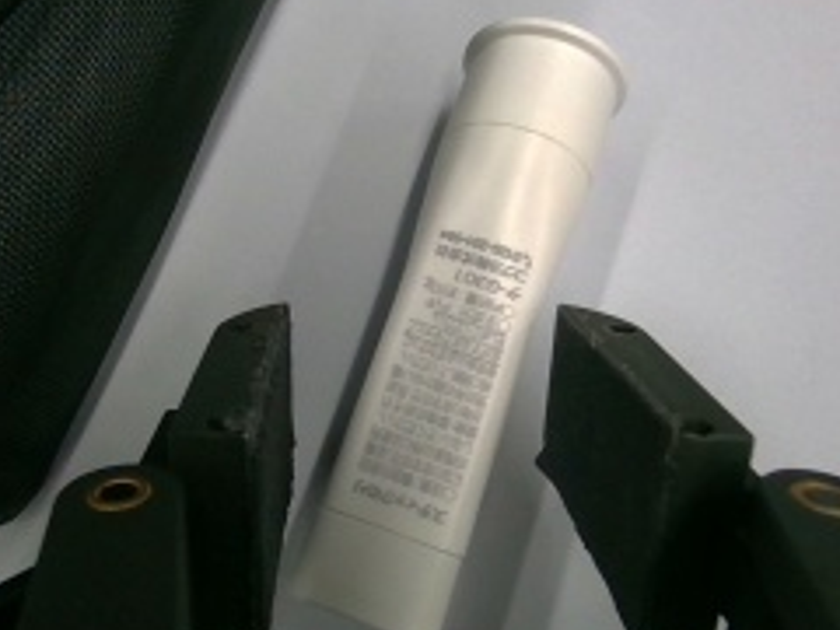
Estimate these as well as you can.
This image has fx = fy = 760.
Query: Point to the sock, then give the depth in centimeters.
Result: I don't see any sock in this image.
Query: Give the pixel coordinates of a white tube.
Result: (456, 351)
